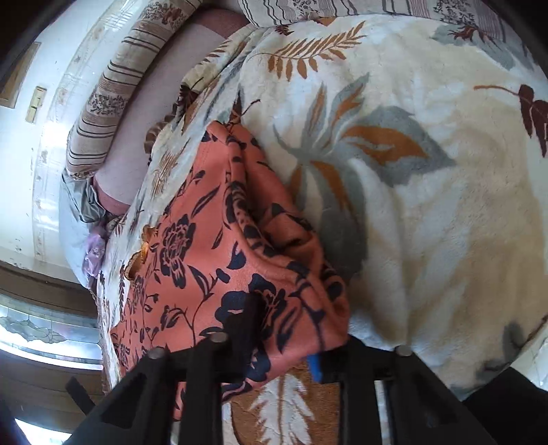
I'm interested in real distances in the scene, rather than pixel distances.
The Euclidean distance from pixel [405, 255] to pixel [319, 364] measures 2.5 inches.
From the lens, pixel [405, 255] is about 3.4 inches away.
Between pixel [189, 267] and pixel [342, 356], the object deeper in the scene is pixel [189, 267].
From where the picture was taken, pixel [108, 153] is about 18.0 inches away.
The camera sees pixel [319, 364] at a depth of 2.8 inches.
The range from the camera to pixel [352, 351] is 2.7 inches.
